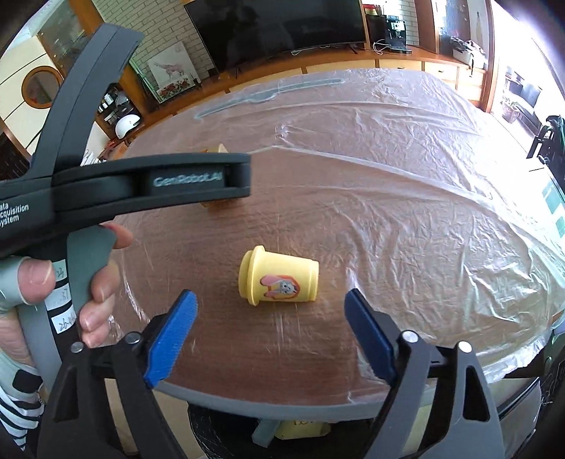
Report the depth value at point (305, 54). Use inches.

Estimated at 49.0 in.

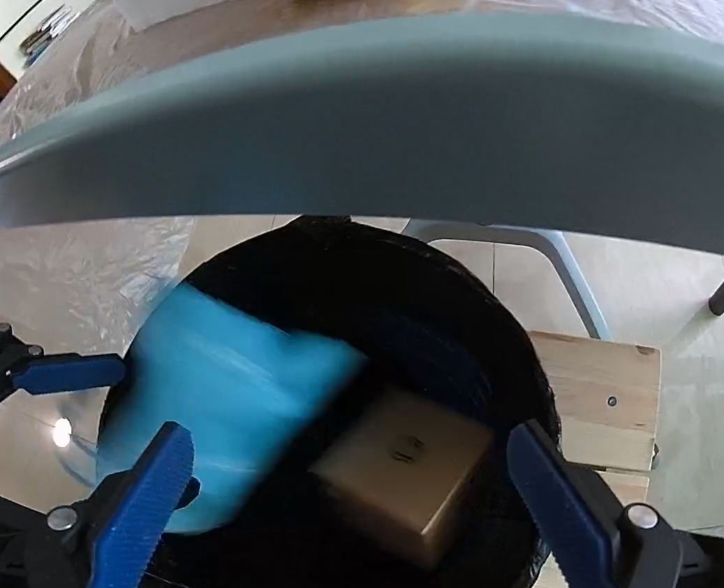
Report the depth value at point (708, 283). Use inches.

Estimated at 29.6 in.

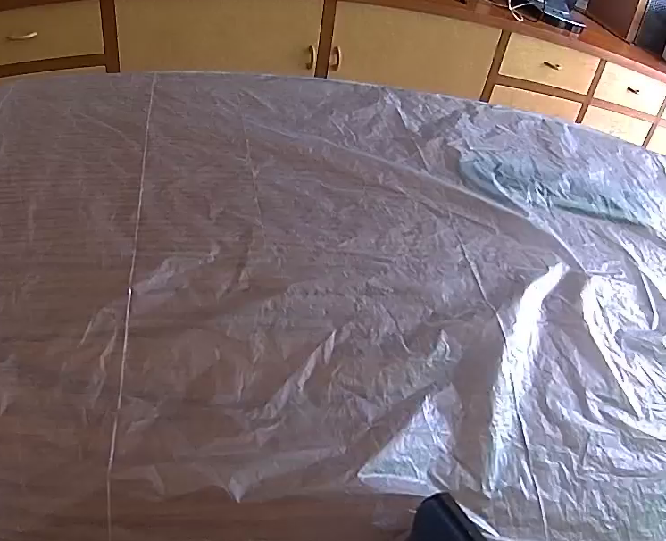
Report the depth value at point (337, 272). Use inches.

Estimated at 5.9 in.

